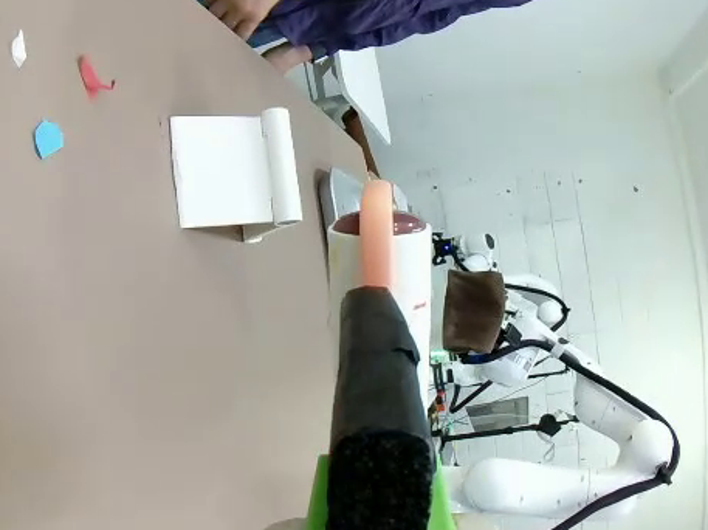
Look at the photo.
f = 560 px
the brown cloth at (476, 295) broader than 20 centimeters no
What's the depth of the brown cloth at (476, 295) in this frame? 1053 millimeters
